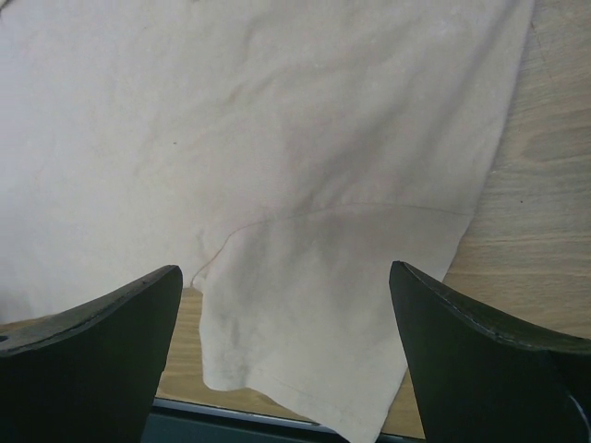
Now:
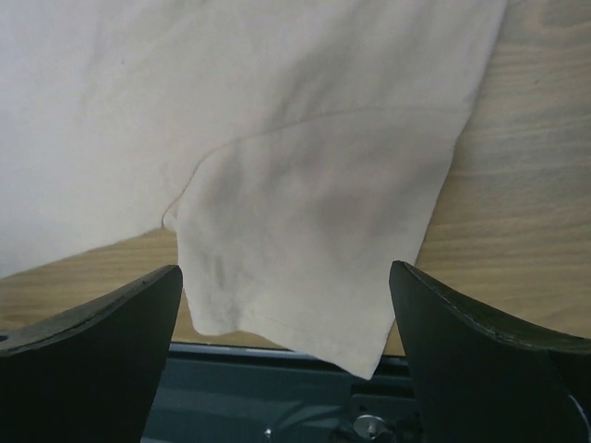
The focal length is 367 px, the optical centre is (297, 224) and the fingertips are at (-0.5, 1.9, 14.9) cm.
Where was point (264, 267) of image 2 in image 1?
[277, 331]
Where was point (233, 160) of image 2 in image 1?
[260, 235]
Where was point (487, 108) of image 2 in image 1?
[481, 220]
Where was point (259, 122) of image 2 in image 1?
[287, 206]
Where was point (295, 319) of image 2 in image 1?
[301, 382]
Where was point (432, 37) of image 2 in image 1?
[439, 154]
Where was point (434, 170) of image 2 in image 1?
[439, 262]
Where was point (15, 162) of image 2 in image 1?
[67, 217]
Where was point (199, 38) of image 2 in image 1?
[242, 131]
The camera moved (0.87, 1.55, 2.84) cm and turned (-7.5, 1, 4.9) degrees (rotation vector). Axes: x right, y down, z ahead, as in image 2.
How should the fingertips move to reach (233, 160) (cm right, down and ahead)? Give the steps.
Match in image 1: (260, 235)
Lens distortion: small
With the camera's turn undone = (260, 235) rotated by (7.5, -1, -4.9) degrees = (252, 190)
Shift in y = 190 - 160 = 30 px
Pixels from centre = 190 - 224 = -34 px
Depth = (focal length * move down - pixels from centre * move ahead) / shift = (367 * 1.55 - (-34) * 2.84) / 30 = (568.85 - (-96.56)) / 30 = 665.41 / 30 = 22.2 cm
Right of the camera = (x - centre x) * depth / focal length = (233 - 297) * 22.2 / 367 = -3.9 cm
Down from the camera = (y - centre y) * depth / focal length = (160 - 224) * 22.2 / 367 = -3.9 cm
Offset = (right, down, depth) - fingertips = (-3.9, -3.9, 22.2) - (-0.5, 1.9, 14.9) = (-3.4, -5.8, 7.3) cm
Between the fingers? no
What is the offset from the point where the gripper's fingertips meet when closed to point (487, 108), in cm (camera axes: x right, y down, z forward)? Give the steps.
Match in image 1: (481, 220)
Lens distortion: small
With the camera's turn undone = (481, 220) rotated by (7.5, -1, -4.9) degrees = (472, 156)
Shift in y = 156 - 108 = 48 px
Pixels from centre = 156 - 224 = -68 px
Depth = (focal length * move down - pixels from centre * move ahead) / shift = (367 * 1.55 - (-68) * 2.84) / 48 = (568.85 - (-193.12)) / 48 = 761.97 / 48 = 15.9 cm
Right of the camera = (x - centre x) * depth / focal length = (487 - 297) * 15.9 / 367 = 8.2 cm
Down from the camera = (y - centre y) * depth / focal length = (108 - 224) * 15.9 / 367 = -5.0 cm
Offset = (right, down, depth) - fingertips = (8.2, -5.0, 15.9) - (-0.5, 1.9, 14.9) = (8.7, -6.9, 1.0) cm
Between the fingers? no
